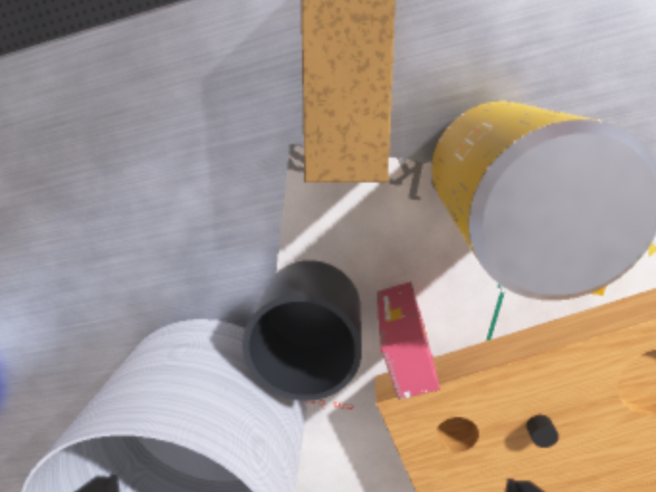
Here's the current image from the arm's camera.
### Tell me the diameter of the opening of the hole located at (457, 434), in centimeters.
around 2.7 cm

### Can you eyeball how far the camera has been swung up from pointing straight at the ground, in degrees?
around 18°

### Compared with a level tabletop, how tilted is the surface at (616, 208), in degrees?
around 0°

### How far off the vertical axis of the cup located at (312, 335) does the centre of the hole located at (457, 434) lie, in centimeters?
around 11.7 cm

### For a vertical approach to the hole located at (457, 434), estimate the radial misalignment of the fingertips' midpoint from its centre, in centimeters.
around 15.0 cm

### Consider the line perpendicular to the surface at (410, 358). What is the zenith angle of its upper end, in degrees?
around 0°

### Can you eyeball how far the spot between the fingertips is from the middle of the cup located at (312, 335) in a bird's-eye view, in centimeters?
around 6.4 cm

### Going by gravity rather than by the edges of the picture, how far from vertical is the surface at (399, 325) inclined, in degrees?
around 0°

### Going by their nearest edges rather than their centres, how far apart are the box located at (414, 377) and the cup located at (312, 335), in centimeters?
around 1.1 cm

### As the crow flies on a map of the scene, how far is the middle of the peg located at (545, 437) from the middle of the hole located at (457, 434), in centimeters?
around 4.9 cm

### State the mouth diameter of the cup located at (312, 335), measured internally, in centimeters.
around 5.9 cm

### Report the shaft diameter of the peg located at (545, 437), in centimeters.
around 1.5 cm

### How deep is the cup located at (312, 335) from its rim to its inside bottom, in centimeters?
around 5.4 cm

